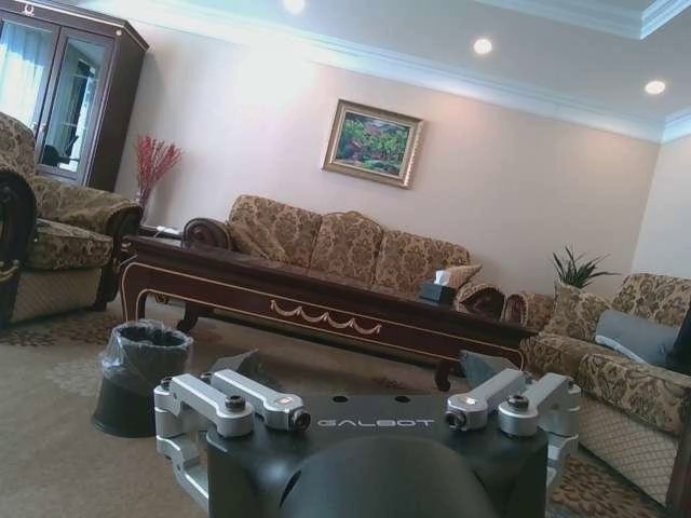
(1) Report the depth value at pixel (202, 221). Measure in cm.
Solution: 294.0 centimeters
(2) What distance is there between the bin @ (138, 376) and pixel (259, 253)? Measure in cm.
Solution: 189.5 centimeters
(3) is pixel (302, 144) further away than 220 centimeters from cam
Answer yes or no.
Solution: Yes
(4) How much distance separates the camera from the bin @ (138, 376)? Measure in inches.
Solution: 45.5 inches
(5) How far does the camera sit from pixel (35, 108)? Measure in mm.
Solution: 3418 millimeters
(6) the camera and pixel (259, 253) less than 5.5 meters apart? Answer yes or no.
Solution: Yes
